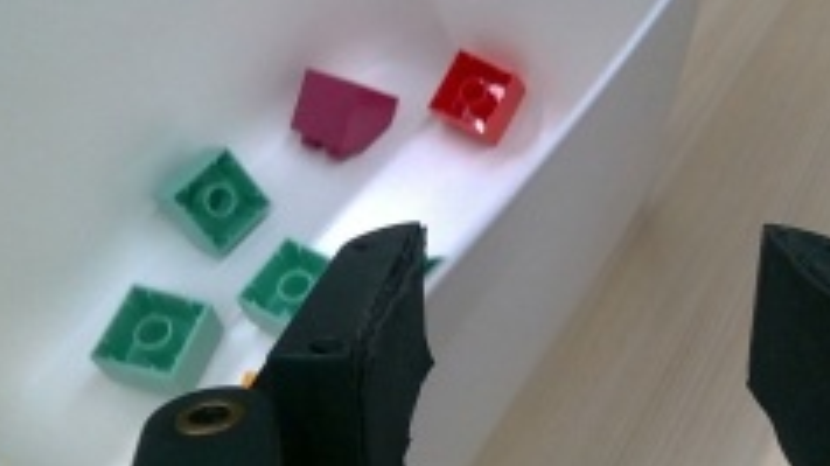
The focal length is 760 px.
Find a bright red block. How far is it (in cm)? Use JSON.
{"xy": [478, 96], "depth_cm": 34.7}
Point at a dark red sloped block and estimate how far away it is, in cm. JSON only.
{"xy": [341, 110], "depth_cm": 33.4}
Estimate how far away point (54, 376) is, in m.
0.277
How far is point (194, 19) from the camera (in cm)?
29.0
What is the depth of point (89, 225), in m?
0.285
